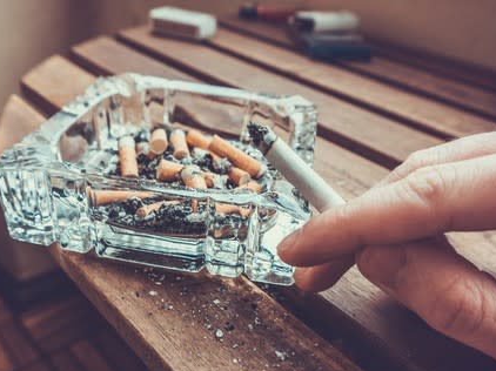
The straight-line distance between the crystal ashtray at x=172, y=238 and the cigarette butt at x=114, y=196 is 33 mm.
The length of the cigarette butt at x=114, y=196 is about 29 mm.
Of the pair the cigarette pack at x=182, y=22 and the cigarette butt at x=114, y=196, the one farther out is the cigarette pack.
